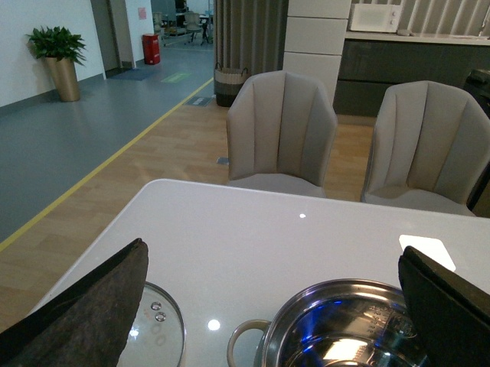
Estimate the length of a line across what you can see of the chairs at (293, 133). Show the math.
Physical span ≈ 46.2 cm
Edges: (226, 125), (333, 138)
Span in the image = √((333 - 226)² + (138 - 125)²) = 108 px
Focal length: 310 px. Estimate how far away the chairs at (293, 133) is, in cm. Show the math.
Depth = focal length × physical span / span in the image = 310 × 46.2 / 108 = 132.6 cm
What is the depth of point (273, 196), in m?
0.807
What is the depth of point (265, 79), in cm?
136.0
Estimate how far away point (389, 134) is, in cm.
125.7
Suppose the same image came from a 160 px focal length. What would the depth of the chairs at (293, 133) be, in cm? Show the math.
Depth = focal length × physical span / span in the image = 160 × 46.2 / 108 = 68.4 cm
